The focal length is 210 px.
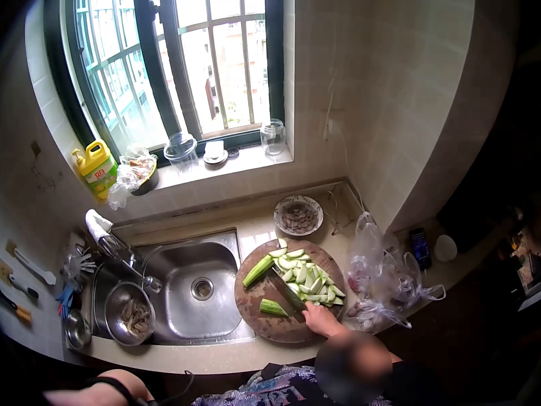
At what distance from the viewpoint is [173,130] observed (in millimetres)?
646

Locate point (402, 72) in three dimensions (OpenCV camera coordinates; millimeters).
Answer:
(306, -310, 346)

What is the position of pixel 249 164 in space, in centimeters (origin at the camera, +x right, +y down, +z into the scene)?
(-7.3, -13.2, 70.7)

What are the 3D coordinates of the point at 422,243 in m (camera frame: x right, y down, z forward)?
(0.579, 0.164, 0.630)

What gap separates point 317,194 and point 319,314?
474 mm

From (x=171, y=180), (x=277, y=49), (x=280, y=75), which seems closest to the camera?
(x=277, y=49)

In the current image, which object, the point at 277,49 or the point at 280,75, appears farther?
the point at 280,75

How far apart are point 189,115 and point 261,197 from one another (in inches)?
16.23

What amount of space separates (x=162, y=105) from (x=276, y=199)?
54.8 centimetres

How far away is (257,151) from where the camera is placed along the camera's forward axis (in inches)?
29.16

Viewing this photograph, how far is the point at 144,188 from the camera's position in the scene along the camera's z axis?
63.3 centimetres

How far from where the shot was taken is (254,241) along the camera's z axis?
159.5cm

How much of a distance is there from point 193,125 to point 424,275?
1.01m

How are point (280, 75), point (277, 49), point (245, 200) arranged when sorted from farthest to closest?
1. point (245, 200)
2. point (280, 75)
3. point (277, 49)

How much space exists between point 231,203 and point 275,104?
40.3 cm

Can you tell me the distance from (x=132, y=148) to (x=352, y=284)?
2.991 ft

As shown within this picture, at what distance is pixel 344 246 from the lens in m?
0.69

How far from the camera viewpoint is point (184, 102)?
2.022ft

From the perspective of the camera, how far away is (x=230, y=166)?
0.71 meters

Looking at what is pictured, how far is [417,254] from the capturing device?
1.974 feet

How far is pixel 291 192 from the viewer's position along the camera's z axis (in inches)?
31.88

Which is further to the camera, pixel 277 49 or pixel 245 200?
pixel 245 200
